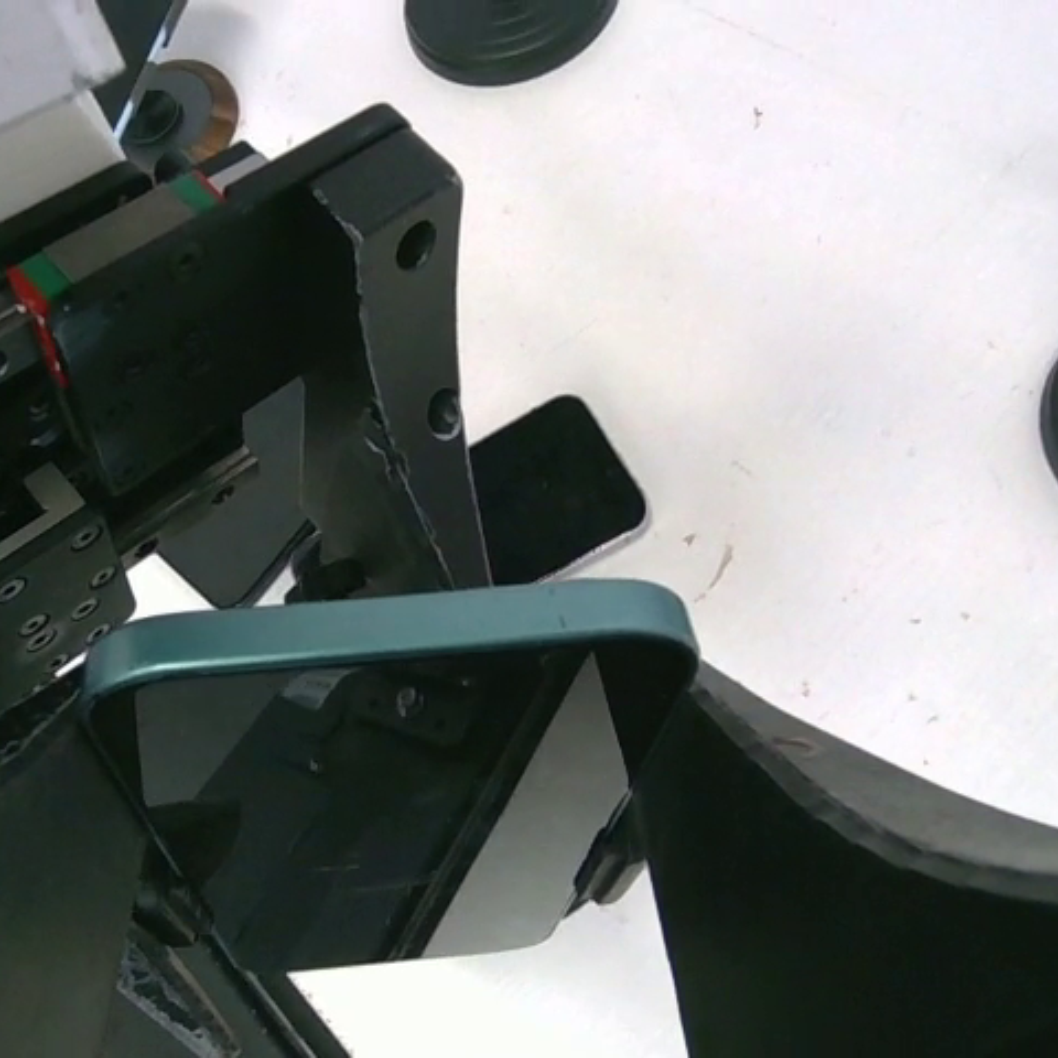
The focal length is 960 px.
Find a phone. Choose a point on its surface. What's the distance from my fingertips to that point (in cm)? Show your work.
Where the fingertips would meet: at (404, 651), depth ≈ 14.9 cm
Phone: at (375, 750), depth ≈ 11.7 cm
Forward = object depth - fingertip depth = 11.7 - 14.9 = -3.2 cm
Right of the fingertips ≈ -0.3 cm
Down from the fingertips ≈ 0.8 cm
Total distance = √(forward² + right² + down²) = √((-3.2)² + (-0.3)² + 0.8²) = 3.3 cm
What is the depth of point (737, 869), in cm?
10.0
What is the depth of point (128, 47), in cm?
47.1
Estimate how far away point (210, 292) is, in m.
0.136
